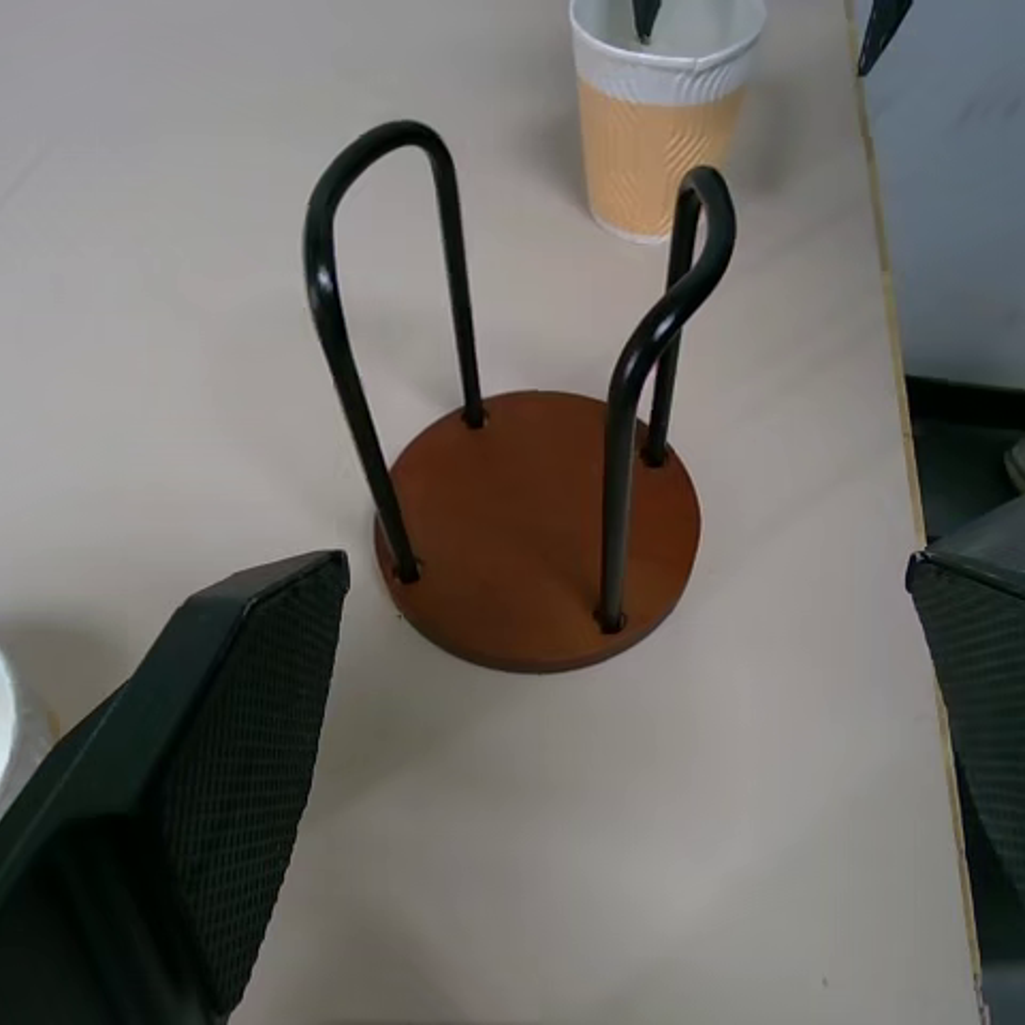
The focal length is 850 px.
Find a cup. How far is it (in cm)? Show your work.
Pixel: (658, 101)
Edges: (581, 121), (735, 121)
Size in the image = 735 - 581 = 154 px
Physical size ≈ 5.8 cm
Depth = focal length · physical size / size in the image = 850 · 5.8 / 154 = 32.0 cm
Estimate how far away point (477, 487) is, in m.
0.278
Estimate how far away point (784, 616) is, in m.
0.259
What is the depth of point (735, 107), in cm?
31.2
